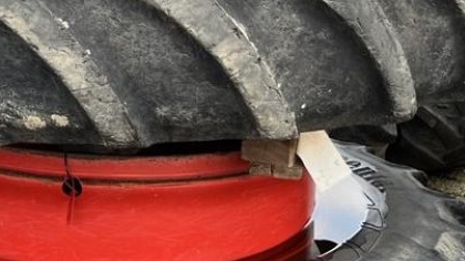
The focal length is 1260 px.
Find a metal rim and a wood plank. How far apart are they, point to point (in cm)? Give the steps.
Metal rim: at (274, 257), depth: about 269.9 cm
Wood plank: at (272, 157), depth: about 244.2 cm
Gap in the image plane: about 23.7 cm
Depth gap = 269.9 - 244.2 = 25.7 cm
Total distance = sqrt(gap in the image plane^2 + depth gap^2) = sqrt(23.7^2 + 25.7^2) = 35.0 cm
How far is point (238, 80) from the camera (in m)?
2.045
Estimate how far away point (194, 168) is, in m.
2.474
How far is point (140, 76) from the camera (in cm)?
205.7
